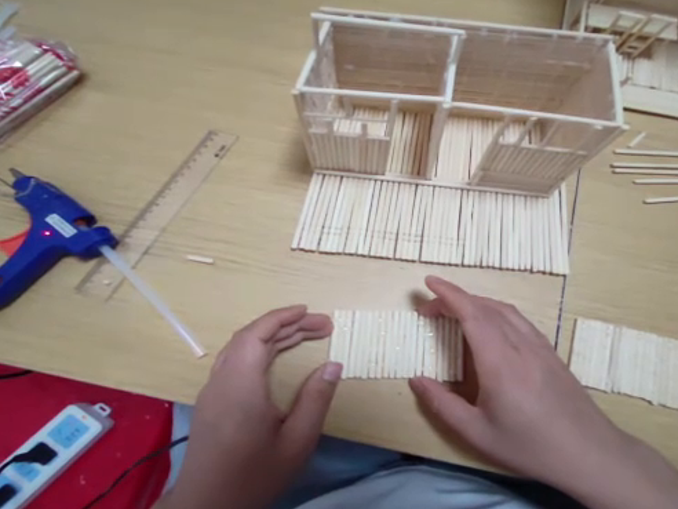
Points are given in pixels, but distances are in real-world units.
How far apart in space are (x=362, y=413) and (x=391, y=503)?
11.9 centimetres

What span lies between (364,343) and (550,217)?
0.198 m

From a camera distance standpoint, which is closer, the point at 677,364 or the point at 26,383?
the point at 677,364

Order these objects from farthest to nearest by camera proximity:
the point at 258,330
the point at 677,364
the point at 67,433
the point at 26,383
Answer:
the point at 26,383 → the point at 67,433 → the point at 677,364 → the point at 258,330

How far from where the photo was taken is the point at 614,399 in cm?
29.5

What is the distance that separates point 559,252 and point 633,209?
0.088m

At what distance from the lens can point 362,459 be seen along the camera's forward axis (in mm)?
435

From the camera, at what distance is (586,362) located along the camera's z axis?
0.990ft

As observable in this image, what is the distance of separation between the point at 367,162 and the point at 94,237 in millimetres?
218

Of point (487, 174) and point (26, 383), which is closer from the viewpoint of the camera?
point (487, 174)

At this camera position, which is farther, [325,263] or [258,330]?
[325,263]

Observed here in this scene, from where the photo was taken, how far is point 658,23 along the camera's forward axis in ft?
1.141

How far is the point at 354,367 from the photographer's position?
308 mm

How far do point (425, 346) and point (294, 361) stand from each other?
0.303 feet

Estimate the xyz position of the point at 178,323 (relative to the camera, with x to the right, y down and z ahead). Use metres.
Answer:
(-0.112, 0.063, 0.324)

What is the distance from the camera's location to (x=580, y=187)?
35.3 centimetres

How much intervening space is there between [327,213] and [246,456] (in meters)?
0.214

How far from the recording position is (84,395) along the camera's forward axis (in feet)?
1.934

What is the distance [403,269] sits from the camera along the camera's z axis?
0.334 m

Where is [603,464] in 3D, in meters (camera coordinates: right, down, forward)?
(0.135, 0.140, 0.222)

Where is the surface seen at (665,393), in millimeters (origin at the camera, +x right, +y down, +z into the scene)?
(225, 126, 294)

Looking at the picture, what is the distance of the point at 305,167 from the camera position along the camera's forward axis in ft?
1.213

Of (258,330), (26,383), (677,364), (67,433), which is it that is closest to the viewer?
(258,330)
